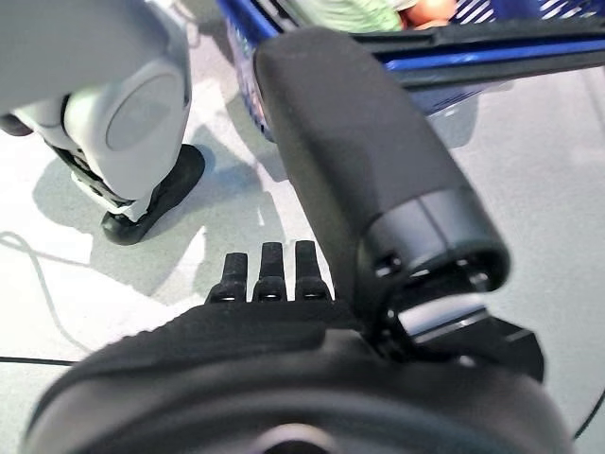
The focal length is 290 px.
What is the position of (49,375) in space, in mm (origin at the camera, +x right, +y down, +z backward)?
(-396, 244, -444)

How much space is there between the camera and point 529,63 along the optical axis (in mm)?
228

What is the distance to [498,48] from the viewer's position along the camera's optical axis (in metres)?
0.22

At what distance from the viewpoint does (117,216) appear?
418 millimetres

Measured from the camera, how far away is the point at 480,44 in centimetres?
22.0

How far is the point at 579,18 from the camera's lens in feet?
0.78

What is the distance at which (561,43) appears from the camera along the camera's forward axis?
0.763 feet

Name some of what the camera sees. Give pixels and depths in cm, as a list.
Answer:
- basket (492, 61): 22.0 cm

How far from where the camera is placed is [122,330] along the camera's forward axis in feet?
1.53

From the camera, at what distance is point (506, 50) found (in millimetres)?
221

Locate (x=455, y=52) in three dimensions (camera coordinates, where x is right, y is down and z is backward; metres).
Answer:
(0.116, -0.127, -0.214)
